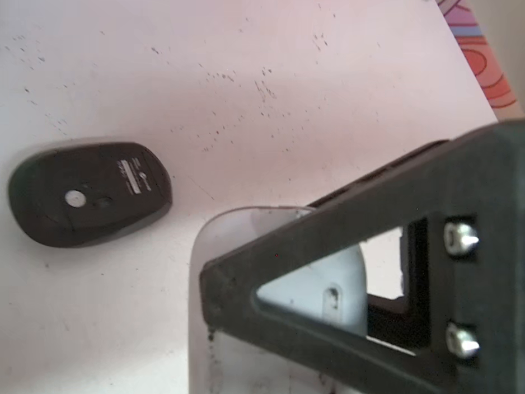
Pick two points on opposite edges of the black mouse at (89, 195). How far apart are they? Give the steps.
Actual size ≈ 6.0 cm
Opposite edges: (82, 145), (97, 243)
Apparent size = √((97 - 82)² + (243 - 145)²) = 99 px
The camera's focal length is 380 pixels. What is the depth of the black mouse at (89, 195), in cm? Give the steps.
Depth = focal length × actual size / apparent size = 380 × 6.0 / 99 = 23.0 cm
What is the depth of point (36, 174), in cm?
21.6
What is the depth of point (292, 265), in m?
0.097
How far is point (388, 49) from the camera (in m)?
0.497
